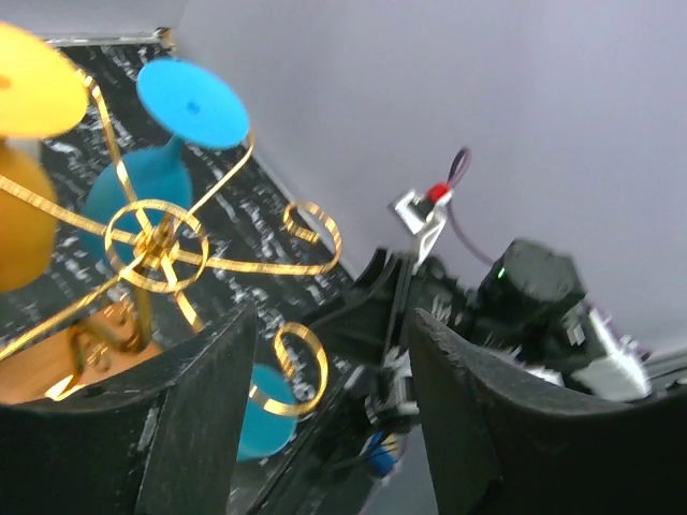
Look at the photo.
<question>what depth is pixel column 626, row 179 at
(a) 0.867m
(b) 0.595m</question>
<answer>(b) 0.595m</answer>
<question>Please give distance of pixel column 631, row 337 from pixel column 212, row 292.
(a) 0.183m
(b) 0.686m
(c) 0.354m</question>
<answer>(b) 0.686m</answer>
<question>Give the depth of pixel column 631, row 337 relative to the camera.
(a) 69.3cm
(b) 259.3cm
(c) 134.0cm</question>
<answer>(a) 69.3cm</answer>
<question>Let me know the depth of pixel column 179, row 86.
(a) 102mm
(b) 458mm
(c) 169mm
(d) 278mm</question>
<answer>(d) 278mm</answer>
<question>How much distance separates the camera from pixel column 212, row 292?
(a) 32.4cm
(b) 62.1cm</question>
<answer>(b) 62.1cm</answer>
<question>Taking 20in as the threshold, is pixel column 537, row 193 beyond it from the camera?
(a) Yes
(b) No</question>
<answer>(a) Yes</answer>
